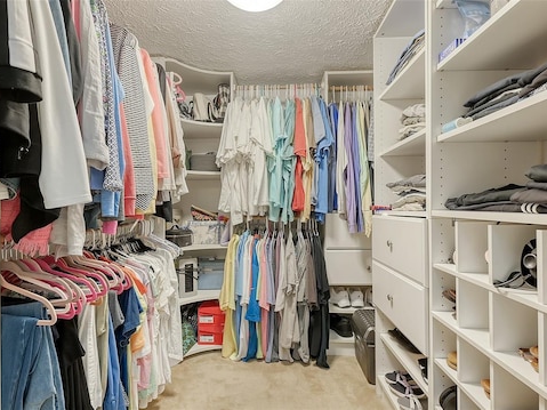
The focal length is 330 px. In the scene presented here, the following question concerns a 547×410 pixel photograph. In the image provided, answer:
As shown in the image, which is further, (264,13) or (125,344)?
(264,13)

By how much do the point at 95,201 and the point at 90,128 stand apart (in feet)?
0.76

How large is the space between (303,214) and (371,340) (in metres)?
0.92

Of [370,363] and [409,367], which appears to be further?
[370,363]

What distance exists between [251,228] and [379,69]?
1.44 metres

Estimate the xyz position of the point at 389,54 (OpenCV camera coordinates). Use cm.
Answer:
(70, -92, 205)

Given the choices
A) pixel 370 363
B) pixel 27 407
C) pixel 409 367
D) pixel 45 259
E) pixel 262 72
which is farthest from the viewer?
pixel 262 72

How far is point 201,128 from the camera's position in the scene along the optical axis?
2.50 metres

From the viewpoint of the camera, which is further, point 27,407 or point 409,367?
point 409,367

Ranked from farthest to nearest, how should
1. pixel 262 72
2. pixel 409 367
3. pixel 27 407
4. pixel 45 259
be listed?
pixel 262 72 > pixel 409 367 > pixel 45 259 > pixel 27 407

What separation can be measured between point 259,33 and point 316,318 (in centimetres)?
193

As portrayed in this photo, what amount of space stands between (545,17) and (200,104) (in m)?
2.06

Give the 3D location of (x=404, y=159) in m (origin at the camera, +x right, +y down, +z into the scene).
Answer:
(0.78, -0.27, 2.01)

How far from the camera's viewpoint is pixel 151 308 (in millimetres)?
1540

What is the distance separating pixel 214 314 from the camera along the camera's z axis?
8.18 feet

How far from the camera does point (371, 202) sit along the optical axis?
2324mm

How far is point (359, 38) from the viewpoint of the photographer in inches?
83.3

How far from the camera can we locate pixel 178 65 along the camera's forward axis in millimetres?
2330

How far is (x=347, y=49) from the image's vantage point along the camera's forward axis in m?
2.25

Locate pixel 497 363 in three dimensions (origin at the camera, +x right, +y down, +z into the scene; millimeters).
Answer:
(650, 463, 998)

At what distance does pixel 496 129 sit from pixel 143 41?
6.68 feet

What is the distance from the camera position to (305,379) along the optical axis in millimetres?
2148

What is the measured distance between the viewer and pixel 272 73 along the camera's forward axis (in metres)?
2.58
